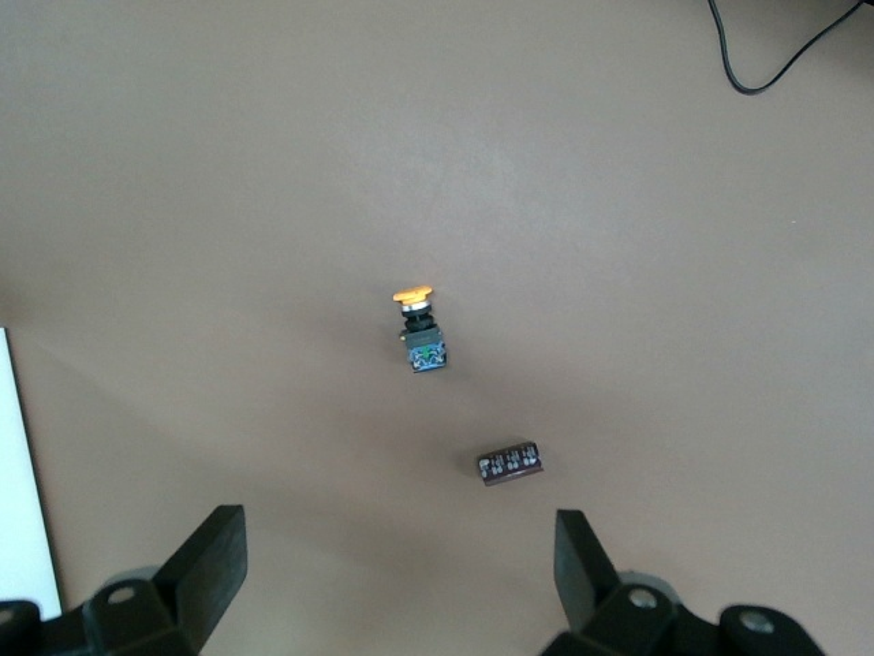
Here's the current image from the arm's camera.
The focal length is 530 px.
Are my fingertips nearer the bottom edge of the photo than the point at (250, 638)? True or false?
False.
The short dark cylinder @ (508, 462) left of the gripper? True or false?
False.
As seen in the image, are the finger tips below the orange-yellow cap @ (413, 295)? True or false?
True.
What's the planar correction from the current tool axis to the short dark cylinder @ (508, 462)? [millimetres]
The gripper should go 83 mm right and 117 mm down.
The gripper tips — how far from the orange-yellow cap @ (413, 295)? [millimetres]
357 mm away.
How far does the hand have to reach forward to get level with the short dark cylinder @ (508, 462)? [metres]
Roughly 0.359 m.
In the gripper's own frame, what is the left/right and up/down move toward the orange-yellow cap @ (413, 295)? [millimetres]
To line the gripper up with the orange-yellow cap @ (413, 295) in its own frame, it should move 12 mm left and 52 mm up.
